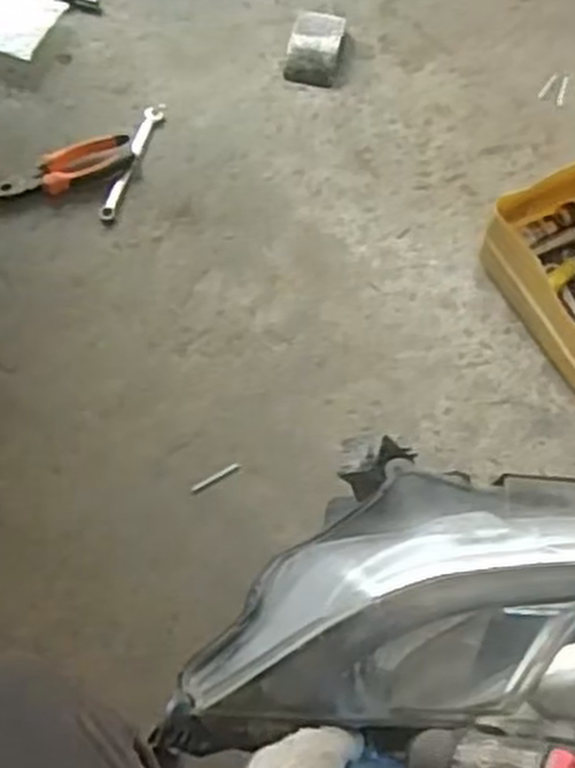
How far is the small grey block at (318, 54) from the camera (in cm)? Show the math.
Opposite edges: (322, 12), (308, 86)
Actual size across the view ~ 8.5 cm
Size in the image = sqrt((322 - 308)**2 + (86 - 12)**2) = 75 px
Focal length ~ 890 px
Depth = focal length * actual size / size in the image = 890 * 8.5 / 75 = 100.9 cm
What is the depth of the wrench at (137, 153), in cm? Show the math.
Opposite edges: (159, 105), (101, 222)
Actual size across the view ~ 13.9 cm
Size in the image = sqrt((159 - 101)**2 + (222 - 105)**2) = 131 px
Depth = focal length * actual size / size in the image = 890 * 13.9 / 131 = 94.4 cm
